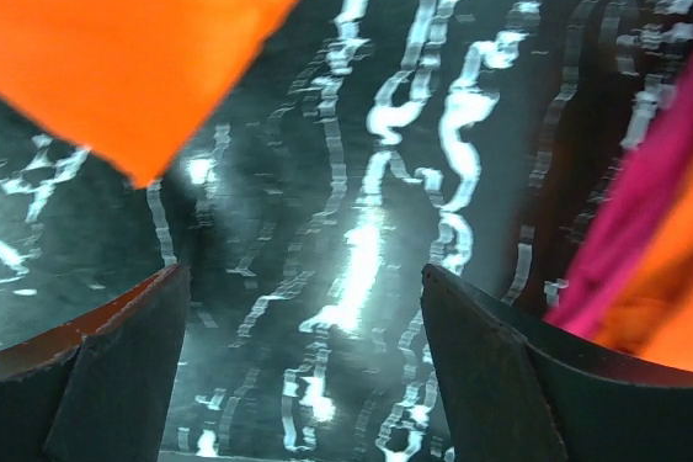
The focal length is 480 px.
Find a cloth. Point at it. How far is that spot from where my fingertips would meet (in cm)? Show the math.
Where the fingertips would meet: pixel (301, 277), depth ≈ 14.9 cm
Cloth: pixel (645, 187), depth ≈ 26.8 cm
Ahead = object depth - fingertip depth = 26.8 - 14.9 = 11.9 cm
Right of the fingertips ≈ 19.2 cm
Down from the fingertips ≈ -3.4 cm
Distance = √(ahead² + right² + down²) = √(11.9² + 19.2² + (-3.4)²) = 22.8 cm
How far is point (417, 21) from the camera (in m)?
0.23
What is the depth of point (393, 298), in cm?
24.6
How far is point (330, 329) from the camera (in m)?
0.24
